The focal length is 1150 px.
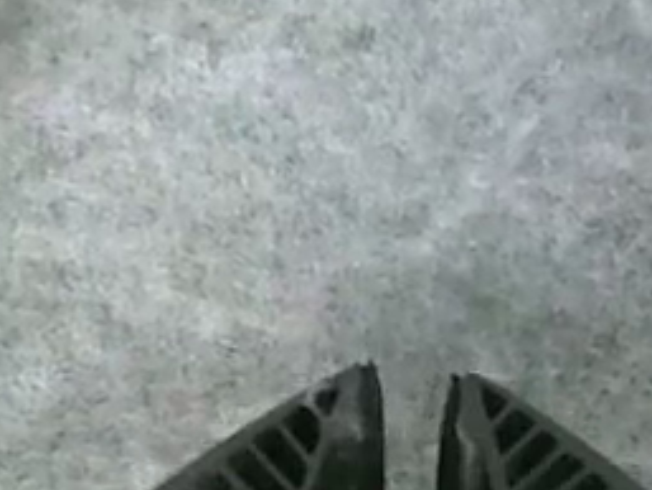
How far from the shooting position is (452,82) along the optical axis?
0.582 feet

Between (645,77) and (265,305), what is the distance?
2.77 inches

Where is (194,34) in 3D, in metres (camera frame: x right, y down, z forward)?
(-0.020, -0.032, 0.176)

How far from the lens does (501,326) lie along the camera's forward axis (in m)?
0.170

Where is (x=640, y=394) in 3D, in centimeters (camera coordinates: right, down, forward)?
(4.7, 2.2, 16.9)

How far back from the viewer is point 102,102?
0.173 meters

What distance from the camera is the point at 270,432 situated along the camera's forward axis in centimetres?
11.9

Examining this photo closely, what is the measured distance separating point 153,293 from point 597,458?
7.8cm

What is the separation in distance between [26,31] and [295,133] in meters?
0.042

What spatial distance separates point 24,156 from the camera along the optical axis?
0.171m

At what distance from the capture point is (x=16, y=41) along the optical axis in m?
0.174

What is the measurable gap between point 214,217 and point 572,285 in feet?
0.179

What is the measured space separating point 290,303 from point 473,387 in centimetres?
4.7

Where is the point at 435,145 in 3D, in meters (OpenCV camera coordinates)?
(0.017, -0.015, 0.175)

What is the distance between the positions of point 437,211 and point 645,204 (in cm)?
3.3

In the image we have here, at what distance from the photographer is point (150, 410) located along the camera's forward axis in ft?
0.539

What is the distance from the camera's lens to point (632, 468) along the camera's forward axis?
0.167 m

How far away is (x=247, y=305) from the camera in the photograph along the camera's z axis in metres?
0.168
